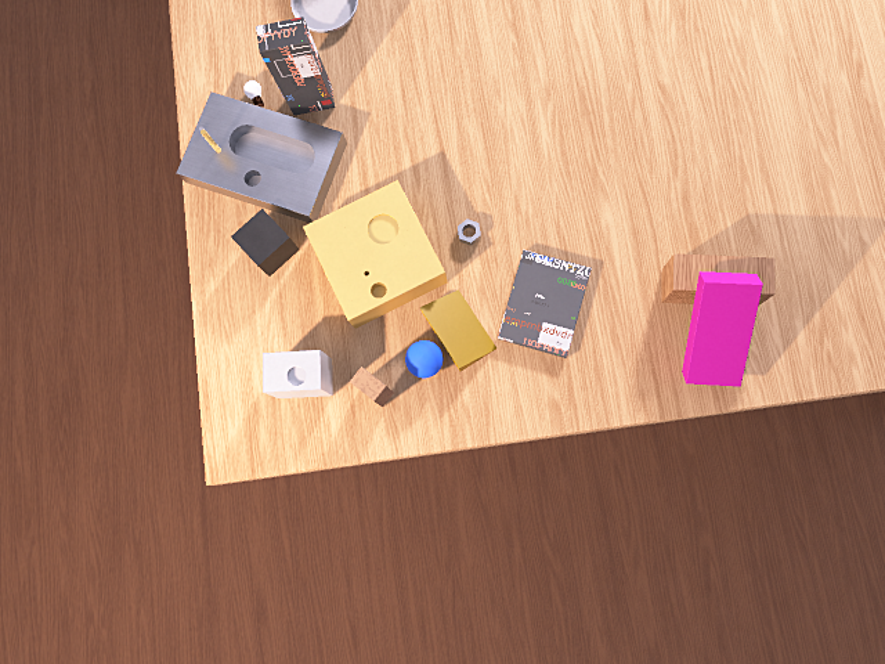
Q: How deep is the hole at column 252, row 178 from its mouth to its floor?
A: 0.016 m
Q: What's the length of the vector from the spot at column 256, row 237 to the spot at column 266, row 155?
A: 0.123 m
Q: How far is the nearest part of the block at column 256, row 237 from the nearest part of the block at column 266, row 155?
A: 0.012 m
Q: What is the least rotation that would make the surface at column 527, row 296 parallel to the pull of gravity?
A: 90 degrees
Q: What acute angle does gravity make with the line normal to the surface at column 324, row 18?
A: 0 degrees
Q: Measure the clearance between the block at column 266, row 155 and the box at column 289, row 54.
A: 0.013 m
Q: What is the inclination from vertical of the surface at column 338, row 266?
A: 90 degrees
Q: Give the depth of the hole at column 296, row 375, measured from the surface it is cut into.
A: 0.008 m
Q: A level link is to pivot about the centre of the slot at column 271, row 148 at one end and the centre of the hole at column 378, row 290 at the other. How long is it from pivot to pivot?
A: 0.224 m
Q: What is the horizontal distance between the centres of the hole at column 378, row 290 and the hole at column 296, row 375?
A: 0.131 m
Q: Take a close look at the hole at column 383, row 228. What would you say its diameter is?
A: 0.036 m
